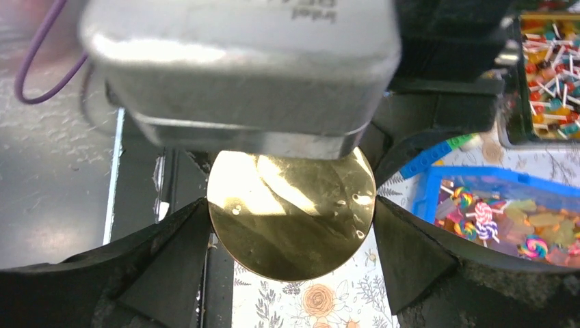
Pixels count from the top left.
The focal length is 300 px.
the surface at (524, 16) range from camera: 39.1 centimetres
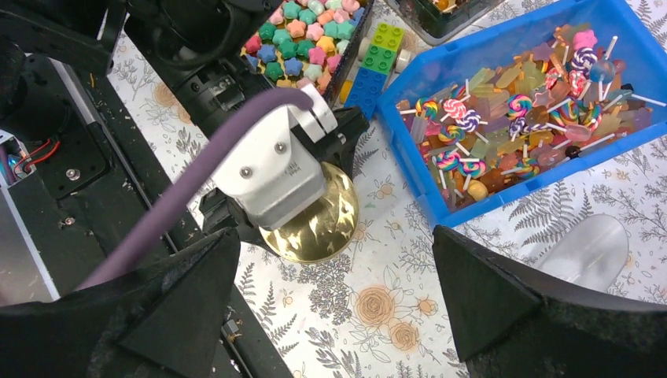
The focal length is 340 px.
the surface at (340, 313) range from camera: 35.8 centimetres
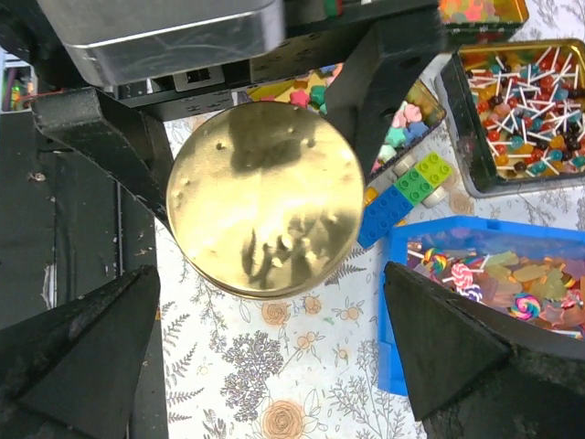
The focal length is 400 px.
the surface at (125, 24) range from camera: 6.6 centimetres
